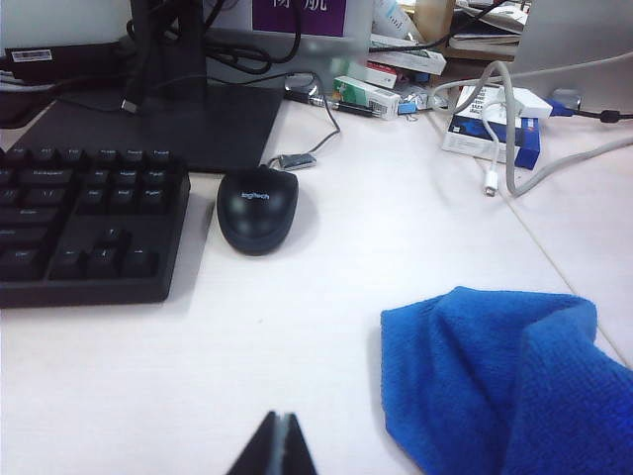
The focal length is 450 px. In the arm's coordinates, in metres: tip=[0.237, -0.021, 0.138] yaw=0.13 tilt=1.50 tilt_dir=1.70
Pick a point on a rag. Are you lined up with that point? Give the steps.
Rag: at (504, 380)
Spot straight below the gripper: below the picture
Offset right in the picture ~ 0.101 m
Offset up in the picture ~ 0.090 m
Picture right, in the arm's axes = (cos(yaw), sin(yaw)) = (cos(0.13), sin(0.13)) = (0.992, 0.130)
Picture up, in the arm's axes = (-sin(yaw), cos(yaw)) = (-0.130, 0.992)
Move = offset right * picture right + offset up * picture up = 0.101 * (0.992, 0.130) + 0.090 * (-0.130, 0.992) = (0.088, 0.102) m
New position = tip + move = (0.237, -0.021) + (0.088, 0.102) = (0.325, 0.081) m
Distance to move = sqrt(0.088**2 + 0.102**2) = 0.135 m
Lined up (within 0.02 m)? 0.135 >= 0.02, so no
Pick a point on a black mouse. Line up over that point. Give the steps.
Black mouse: at (258, 207)
Spot straight below the gripper: below the picture
Offset right in the picture ~ -0.036 m
Offset up in the picture ~ 0.224 m
Picture right, in the arm's axes = (cos(yaw), sin(yaw)) = (cos(0.13), sin(0.13)) = (0.992, 0.130)
Picture up, in the arm's axes = (-sin(yaw), cos(yaw)) = (-0.130, 0.992)
Move = offset right * picture right + offset up * picture up = -0.036 * (0.992, 0.130) + 0.224 * (-0.130, 0.992) = (-0.065, 0.218) m
New position = tip + move = (0.237, -0.021) + (-0.065, 0.218) = (0.172, 0.197) m
Distance to move = sqrt((-0.065)**2 + 0.218**2) = 0.227 m
Lined up already (within 0.02 m)? 0.227 >= 0.02, so no
